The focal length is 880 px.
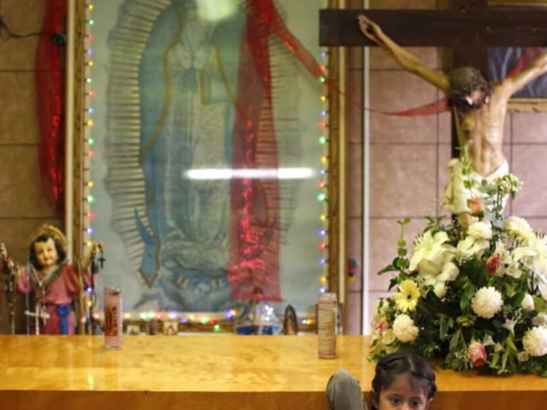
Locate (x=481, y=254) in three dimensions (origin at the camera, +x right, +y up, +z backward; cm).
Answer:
(55, -13, -237)

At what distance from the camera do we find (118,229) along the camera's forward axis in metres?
4.14

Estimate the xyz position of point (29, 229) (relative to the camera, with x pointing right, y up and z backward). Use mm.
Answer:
(-1178, -117, -4184)

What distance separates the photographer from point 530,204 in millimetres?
4282

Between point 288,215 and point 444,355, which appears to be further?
point 288,215

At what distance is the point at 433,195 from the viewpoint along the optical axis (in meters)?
4.24

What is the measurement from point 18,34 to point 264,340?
7.37 feet

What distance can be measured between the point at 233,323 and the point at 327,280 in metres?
0.49

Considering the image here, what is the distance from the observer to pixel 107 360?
8.00ft

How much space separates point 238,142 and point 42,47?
1045 millimetres

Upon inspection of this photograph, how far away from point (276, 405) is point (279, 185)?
2.12 metres

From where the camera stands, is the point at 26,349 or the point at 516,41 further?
the point at 516,41

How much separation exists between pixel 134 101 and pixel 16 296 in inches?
41.6

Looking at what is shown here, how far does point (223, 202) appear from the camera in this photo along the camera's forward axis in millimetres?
4154

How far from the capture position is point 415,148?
4239 mm

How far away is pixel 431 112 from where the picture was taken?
396 centimetres

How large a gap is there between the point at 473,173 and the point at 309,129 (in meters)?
0.85

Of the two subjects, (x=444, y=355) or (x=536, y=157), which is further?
(x=536, y=157)

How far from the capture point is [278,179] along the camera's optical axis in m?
4.15

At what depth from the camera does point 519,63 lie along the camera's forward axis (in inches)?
164

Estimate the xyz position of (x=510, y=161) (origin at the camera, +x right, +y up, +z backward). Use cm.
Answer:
(113, 21, -425)
